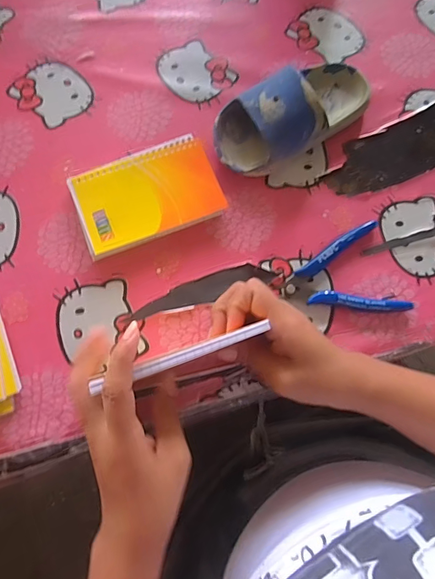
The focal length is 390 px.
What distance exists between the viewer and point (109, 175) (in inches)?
14.29

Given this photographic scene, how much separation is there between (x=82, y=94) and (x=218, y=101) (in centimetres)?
14.8

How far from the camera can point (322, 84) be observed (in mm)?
405

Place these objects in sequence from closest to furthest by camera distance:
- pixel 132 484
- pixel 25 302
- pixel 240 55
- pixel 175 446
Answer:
pixel 132 484
pixel 175 446
pixel 25 302
pixel 240 55

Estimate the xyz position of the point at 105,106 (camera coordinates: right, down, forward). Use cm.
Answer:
(-12.1, -19.7, 39.9)

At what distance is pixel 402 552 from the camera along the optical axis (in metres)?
0.211

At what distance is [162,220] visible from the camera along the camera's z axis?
1.190ft

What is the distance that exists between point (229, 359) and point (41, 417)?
0.549 feet

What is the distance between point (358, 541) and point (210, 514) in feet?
0.785

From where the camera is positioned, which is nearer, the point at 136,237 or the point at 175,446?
the point at 175,446

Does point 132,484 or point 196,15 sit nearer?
point 132,484

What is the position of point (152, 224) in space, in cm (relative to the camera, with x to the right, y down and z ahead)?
(-6.1, -6.2, 36.2)

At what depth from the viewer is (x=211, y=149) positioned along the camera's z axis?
0.386 metres

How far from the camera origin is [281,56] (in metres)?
0.424

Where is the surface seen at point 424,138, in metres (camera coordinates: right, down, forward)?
(0.221, -0.162, 0.415)

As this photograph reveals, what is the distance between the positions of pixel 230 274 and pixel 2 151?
0.263 meters

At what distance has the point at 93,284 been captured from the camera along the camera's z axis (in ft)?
1.191

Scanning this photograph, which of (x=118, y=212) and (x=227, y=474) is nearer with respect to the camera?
(x=118, y=212)

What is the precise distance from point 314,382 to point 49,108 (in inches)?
14.70

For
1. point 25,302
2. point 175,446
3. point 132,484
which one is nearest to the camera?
point 132,484

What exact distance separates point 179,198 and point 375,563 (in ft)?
0.954

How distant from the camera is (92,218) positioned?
0.357m

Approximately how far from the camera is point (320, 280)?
1.241ft
